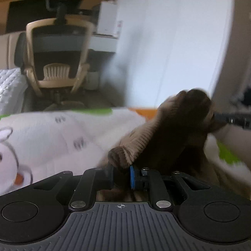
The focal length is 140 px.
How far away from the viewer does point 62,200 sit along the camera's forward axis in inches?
2.53

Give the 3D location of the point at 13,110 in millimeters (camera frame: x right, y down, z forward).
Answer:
(-480, -67, 482)

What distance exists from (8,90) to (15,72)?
367 millimetres

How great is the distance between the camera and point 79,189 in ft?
0.231

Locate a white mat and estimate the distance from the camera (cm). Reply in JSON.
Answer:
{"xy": [47, 135], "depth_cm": 31.9}

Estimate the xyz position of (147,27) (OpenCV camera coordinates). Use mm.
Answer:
(179, -810, 988)

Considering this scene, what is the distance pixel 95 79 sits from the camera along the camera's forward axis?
176.6 cm

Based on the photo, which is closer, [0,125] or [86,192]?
[86,192]

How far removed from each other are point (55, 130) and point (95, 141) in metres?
0.107

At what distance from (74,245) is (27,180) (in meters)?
0.259

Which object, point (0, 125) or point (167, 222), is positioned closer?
point (167, 222)

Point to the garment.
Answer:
(168, 139)

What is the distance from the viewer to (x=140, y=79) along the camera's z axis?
47.62 inches

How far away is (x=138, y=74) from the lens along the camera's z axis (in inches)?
47.75

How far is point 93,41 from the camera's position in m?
1.165

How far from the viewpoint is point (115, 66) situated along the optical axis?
4.904ft

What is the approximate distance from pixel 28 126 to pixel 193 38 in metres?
0.910

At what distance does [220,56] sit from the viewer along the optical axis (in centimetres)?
56.5

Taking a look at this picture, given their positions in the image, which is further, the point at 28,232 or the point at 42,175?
the point at 42,175
